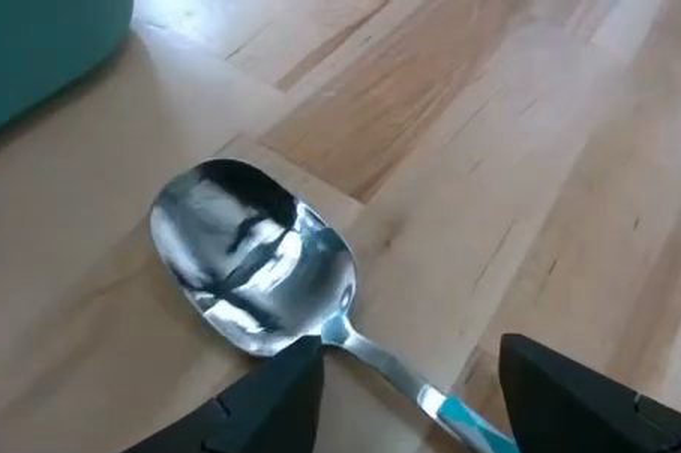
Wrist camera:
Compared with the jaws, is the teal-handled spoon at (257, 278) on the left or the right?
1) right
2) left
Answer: 2
